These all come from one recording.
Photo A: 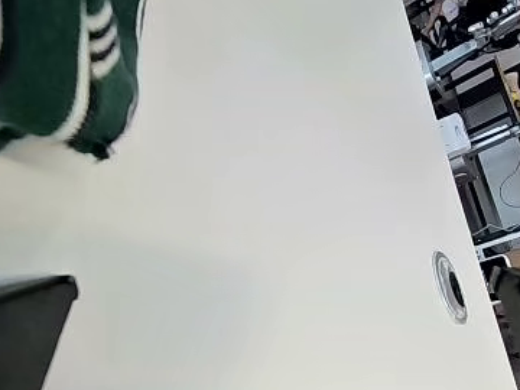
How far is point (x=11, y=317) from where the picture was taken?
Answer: 3.2 inches
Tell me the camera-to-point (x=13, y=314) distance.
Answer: 3.2 inches
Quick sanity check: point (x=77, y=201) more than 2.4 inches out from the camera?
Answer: yes
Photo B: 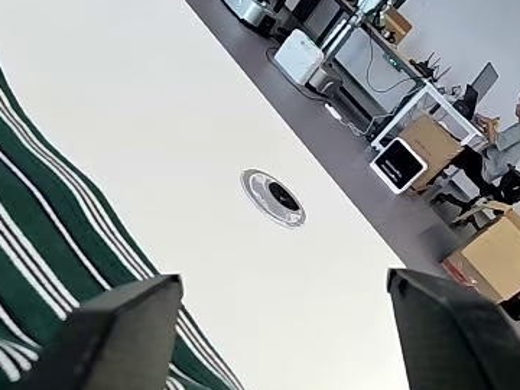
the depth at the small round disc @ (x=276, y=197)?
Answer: 14.6 inches
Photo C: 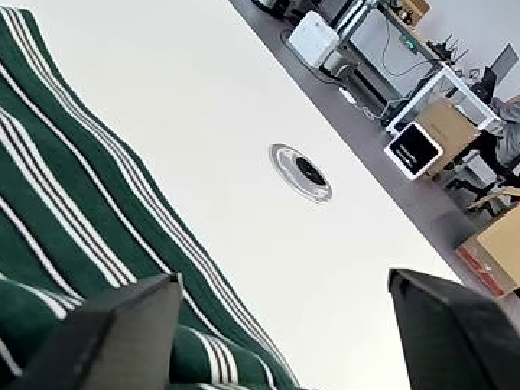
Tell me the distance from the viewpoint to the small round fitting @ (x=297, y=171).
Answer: 14.6 inches
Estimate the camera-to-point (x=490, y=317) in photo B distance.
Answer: 2.6 inches
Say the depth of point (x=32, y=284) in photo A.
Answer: 3.8 inches
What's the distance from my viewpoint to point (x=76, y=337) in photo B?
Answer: 2.7 inches
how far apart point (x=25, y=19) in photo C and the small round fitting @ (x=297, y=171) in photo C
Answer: 8.1 inches
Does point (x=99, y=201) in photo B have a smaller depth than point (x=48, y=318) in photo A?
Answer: no
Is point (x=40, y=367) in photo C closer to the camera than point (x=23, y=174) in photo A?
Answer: yes
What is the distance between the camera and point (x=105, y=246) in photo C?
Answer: 7.1 inches
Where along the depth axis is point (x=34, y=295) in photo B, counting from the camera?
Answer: 6.4 inches
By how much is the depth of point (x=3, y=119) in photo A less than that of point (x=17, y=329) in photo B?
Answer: 1.7 inches
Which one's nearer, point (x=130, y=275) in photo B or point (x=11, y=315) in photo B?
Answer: point (x=11, y=315) in photo B
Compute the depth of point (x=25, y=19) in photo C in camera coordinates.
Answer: 10.5 inches
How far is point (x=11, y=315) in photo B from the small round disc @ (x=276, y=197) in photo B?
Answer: 9.5 inches
